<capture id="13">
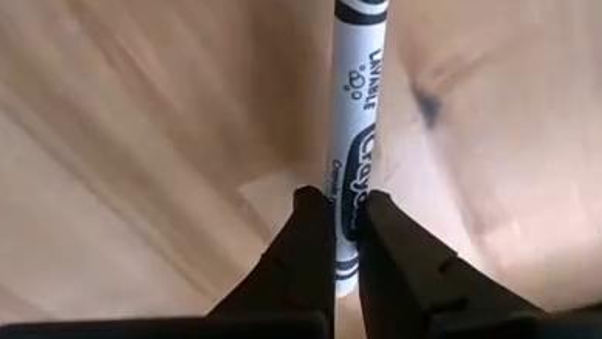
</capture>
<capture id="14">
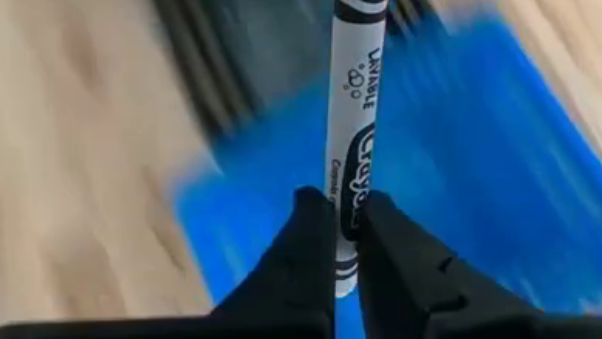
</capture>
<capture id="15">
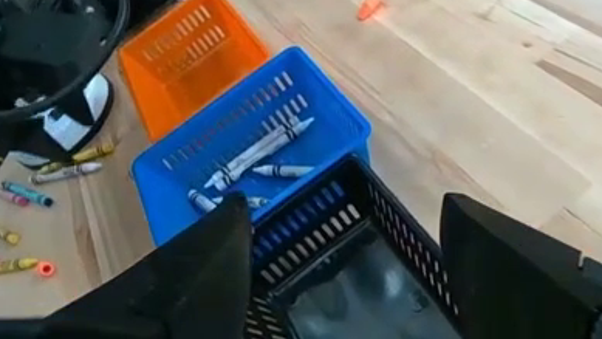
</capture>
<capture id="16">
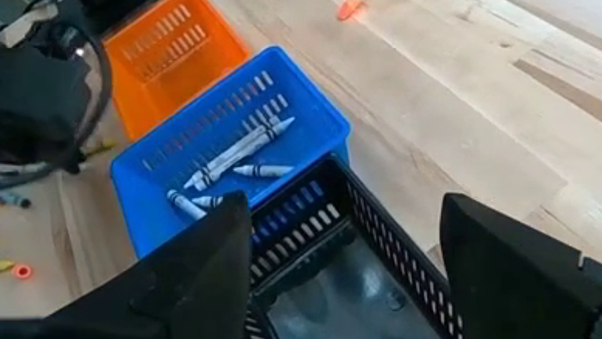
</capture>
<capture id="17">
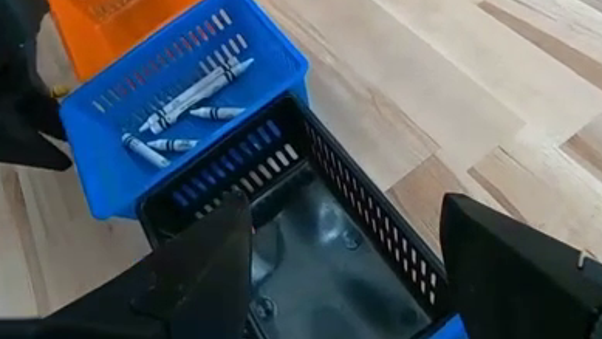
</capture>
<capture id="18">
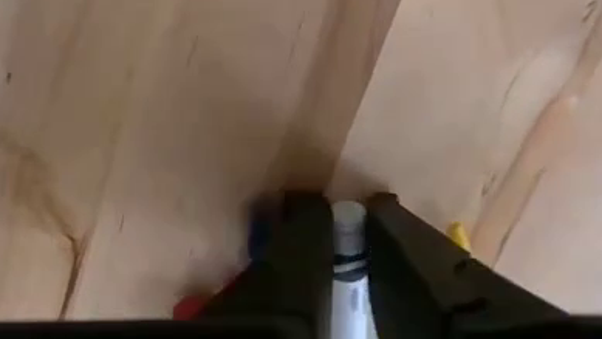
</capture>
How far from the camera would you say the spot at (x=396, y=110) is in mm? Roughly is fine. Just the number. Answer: 96
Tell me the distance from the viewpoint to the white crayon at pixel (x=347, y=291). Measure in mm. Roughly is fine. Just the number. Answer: 102
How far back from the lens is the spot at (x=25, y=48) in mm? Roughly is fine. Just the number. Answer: 89
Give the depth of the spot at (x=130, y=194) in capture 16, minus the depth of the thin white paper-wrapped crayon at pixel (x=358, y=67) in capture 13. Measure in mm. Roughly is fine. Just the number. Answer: 277
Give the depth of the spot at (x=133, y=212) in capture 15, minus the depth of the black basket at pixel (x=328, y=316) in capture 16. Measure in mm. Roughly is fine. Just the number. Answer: 124
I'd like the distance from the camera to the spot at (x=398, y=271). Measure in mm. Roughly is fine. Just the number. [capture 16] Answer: 294
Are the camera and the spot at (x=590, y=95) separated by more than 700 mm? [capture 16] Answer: nope
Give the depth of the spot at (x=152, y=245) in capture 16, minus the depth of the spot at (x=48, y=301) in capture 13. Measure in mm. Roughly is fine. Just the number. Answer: 166
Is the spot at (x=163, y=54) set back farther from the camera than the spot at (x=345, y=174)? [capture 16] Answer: yep
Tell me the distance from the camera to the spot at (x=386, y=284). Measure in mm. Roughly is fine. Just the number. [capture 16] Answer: 304
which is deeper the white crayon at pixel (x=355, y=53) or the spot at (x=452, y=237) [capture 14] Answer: spot at (x=452, y=237)
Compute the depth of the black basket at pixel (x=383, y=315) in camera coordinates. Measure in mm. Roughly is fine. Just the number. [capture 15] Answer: 300
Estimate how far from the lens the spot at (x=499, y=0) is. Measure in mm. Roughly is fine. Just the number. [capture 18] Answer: 89
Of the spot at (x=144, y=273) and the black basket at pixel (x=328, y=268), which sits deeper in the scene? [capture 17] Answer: black basket at pixel (x=328, y=268)
